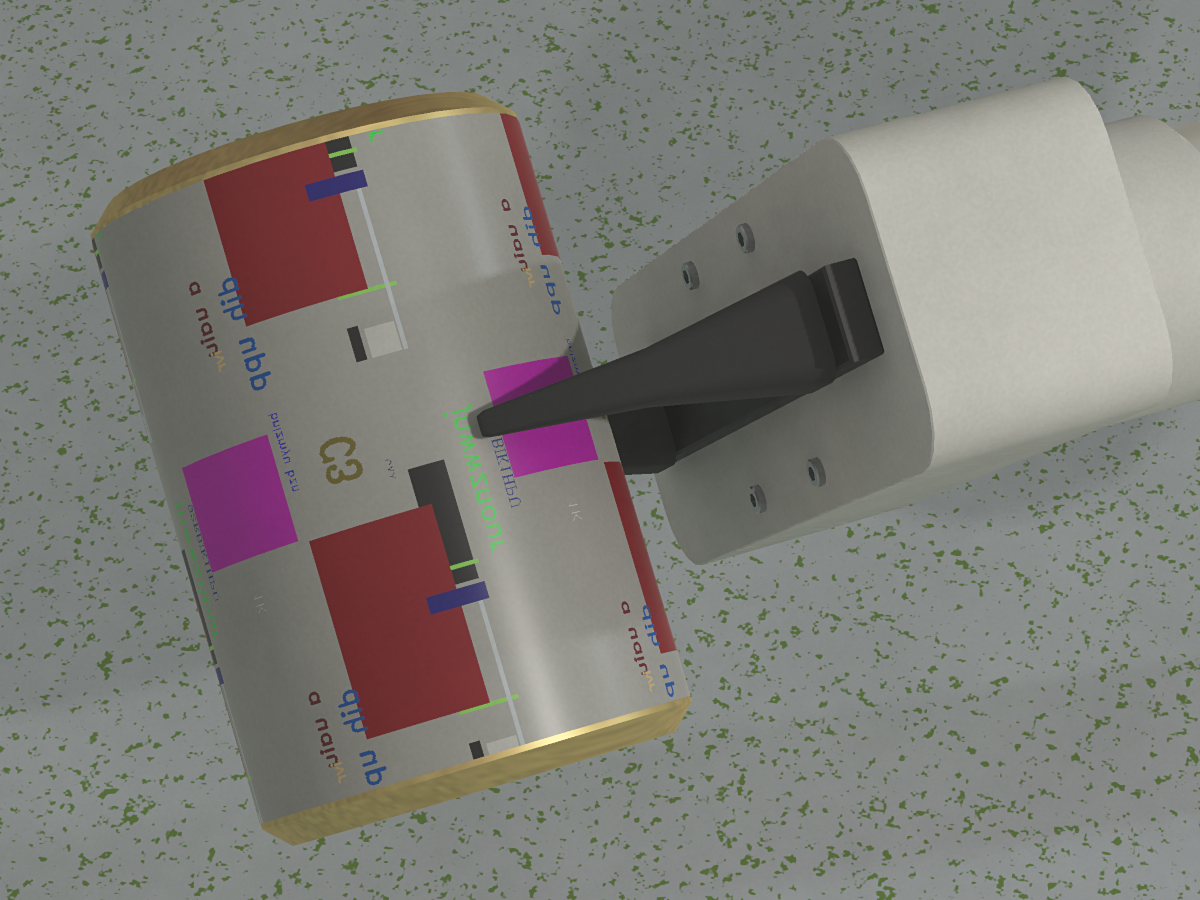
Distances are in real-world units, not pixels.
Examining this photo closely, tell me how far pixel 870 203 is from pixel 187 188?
0.11 meters

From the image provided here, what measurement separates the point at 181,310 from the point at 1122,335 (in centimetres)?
14.9

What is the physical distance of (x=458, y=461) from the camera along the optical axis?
627mm

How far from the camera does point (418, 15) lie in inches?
45.63

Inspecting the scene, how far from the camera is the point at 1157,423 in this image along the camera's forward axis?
1032mm

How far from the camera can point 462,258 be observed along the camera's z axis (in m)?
0.64

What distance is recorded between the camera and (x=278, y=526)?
630mm

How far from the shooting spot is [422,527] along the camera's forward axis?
0.62 m

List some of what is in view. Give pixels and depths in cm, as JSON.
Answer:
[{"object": "can", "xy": [373, 468], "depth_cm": 62.6}]

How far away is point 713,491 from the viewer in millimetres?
720

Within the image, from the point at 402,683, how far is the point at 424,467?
0.112 ft

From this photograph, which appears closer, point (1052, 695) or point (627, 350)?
point (627, 350)

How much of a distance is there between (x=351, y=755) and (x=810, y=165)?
0.387 ft

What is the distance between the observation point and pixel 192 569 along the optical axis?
0.65 metres

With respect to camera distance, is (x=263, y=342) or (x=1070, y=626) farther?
(x=1070, y=626)

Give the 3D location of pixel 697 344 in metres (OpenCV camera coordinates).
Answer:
(0.015, -0.017, 0.626)

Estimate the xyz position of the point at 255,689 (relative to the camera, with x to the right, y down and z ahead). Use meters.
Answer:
(-0.055, 0.038, 0.638)

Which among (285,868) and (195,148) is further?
(195,148)
